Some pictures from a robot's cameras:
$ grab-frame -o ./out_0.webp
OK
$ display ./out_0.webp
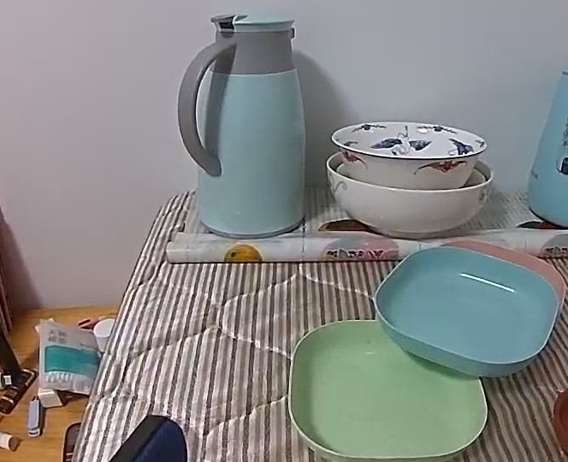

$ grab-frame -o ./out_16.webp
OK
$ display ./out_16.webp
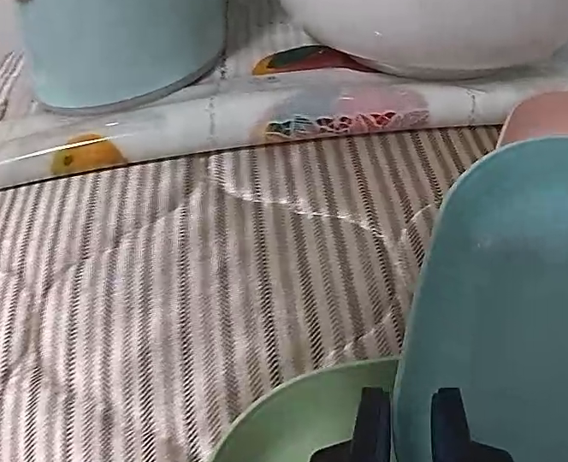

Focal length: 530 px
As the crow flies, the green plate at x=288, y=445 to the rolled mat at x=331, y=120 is 149 millimetres.
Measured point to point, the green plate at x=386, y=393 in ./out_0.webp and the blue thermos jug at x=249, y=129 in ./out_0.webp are 306 millimetres apart.
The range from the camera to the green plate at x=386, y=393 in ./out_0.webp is 386 millimetres.
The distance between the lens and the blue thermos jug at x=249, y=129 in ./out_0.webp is 549 millimetres.
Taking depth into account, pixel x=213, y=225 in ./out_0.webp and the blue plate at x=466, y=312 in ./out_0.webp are 310 millimetres apart.
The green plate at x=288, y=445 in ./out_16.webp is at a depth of 144 millimetres.
